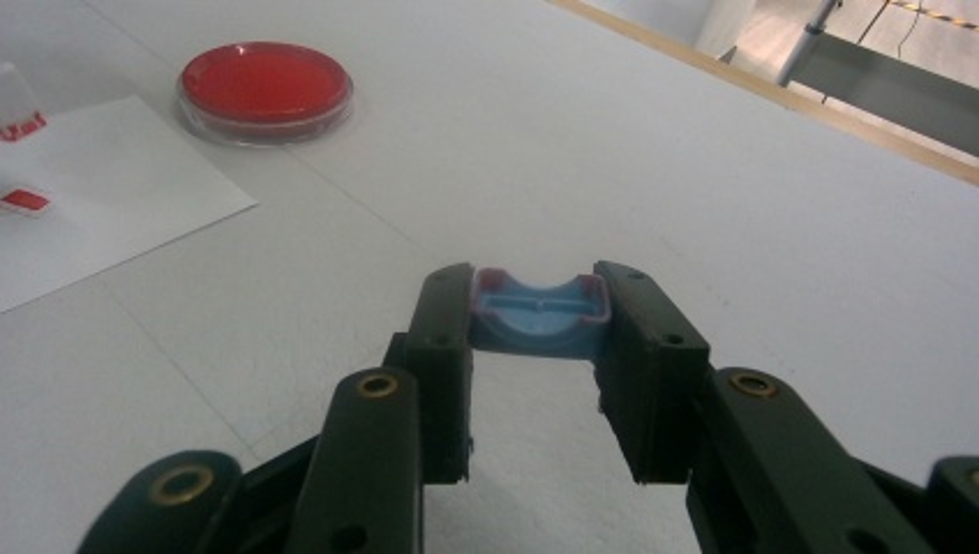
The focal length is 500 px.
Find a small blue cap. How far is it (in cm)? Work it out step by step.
Position in the image: (536, 315)
Opposite edges: (472, 309), (608, 319)
Apparent size = √((608 − 472)² + (319 − 309)²) = 136 px
True size ≈ 2.2 cm
Depth = focal length × true size ÷ apparent size = 500 × 2.2 ÷ 136 = 8.1 cm
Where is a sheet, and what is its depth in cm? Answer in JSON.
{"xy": [114, 197], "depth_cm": 19.3}
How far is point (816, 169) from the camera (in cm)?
29.8
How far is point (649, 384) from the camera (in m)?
0.069
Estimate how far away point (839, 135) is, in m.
0.334
